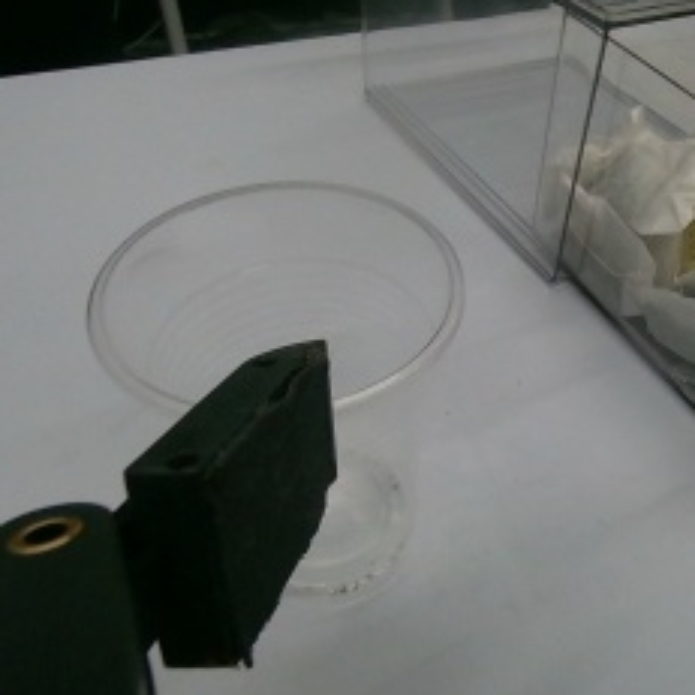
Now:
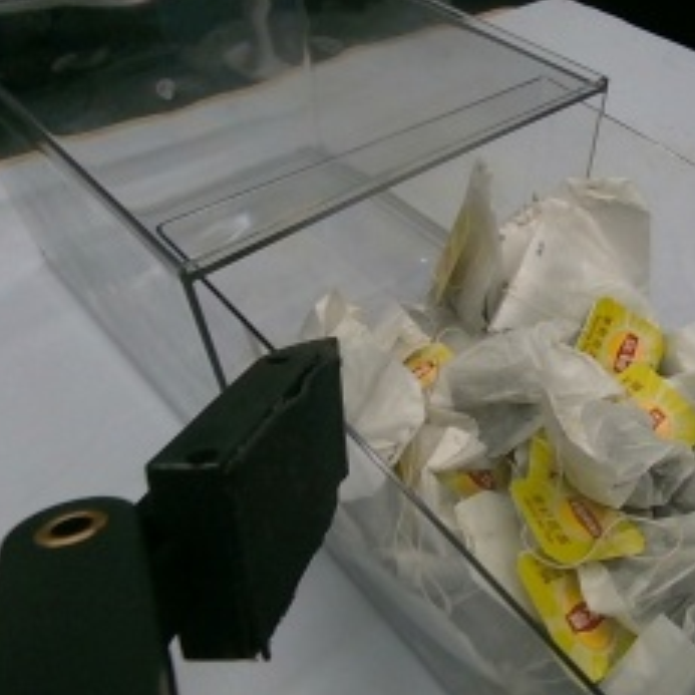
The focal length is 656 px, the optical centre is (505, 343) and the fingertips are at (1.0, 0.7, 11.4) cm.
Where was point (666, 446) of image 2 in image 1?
out of view
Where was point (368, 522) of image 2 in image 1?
[665, 258]
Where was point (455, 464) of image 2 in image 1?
out of view
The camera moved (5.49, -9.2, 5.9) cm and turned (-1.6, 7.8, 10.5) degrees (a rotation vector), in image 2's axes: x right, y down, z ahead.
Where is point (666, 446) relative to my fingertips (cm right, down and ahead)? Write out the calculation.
In image 1: out of view, so can't triangulate
Depth ≈ 17.3 cm
Right of the camera = (x - centre x) * depth / focal length = (666 - 505) * 17.3 / 656 = 4.2 cm
Down from the camera = (y - centre y) * depth / focal length = (446 - 343) * 17.3 / 656 = 2.7 cm
Offset = (right, down, depth) - fingertips = (4.2, 2.7, 17.3) - (1.0, 0.7, 11.4) = (3.2, 2.0, 5.9) cm
Would closing now pinch that exact spot? no
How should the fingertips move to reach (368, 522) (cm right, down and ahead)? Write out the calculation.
In image 1: (665, 258)
Lens distortion: small
With the camera's turn undone = (665, 258) rotated by (1.6, -7.8, -10.5) degrees = (555, 222)
Shift in y = 222 - 522 = -300 px
Pixels from centre = 222 - 343 = -121 px
Depth = (focal length * move down - pixels from centre * move ahead) / shift = (656 * (-9.2) - (-121) * 5.9) / (-300) = (-6035.2 - (-713.9)) / (-300) = -5321.3 / (-300) = 17.7 cm
Right of the camera = (x - centre x) * depth / focal length = (368 - 505) * 17.7 / 656 = -3.7 cm
Down from the camera = (y - centre y) * depth / focal length = (522 - 343) * 17.7 / 656 = 4.8 cm
Offset = (right, down, depth) - fingertips = (-3.7, 4.8, 17.7) - (1.0, 0.7, 11.4) = (-4.7, 4.1, 6.3) cm
Would closing now pinch that exact spot? no
